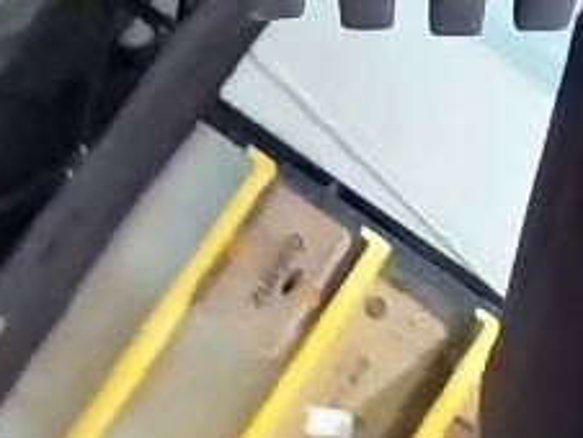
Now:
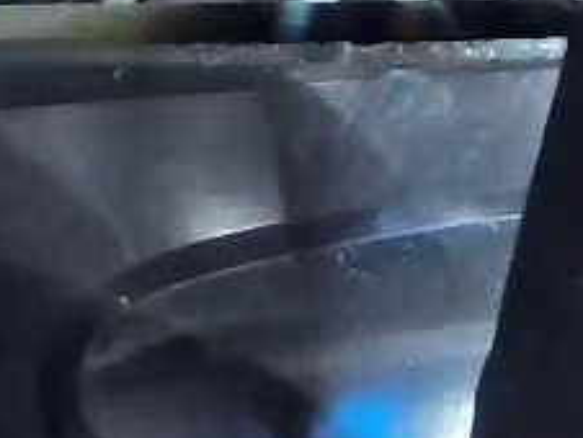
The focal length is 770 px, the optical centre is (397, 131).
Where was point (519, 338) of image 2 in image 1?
on the gripper
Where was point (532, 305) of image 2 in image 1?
on the gripper
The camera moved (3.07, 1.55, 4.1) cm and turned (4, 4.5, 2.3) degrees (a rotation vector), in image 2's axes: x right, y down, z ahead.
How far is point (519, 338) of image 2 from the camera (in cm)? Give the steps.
Same point in image 1: it moves with the camera, so can't triangulate
Depth by eye ~ 7.2 cm
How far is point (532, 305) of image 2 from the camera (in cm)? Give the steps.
Same point in image 1: it moves with the camera, so can't triangulate
Depth by eye ~ 7.0 cm
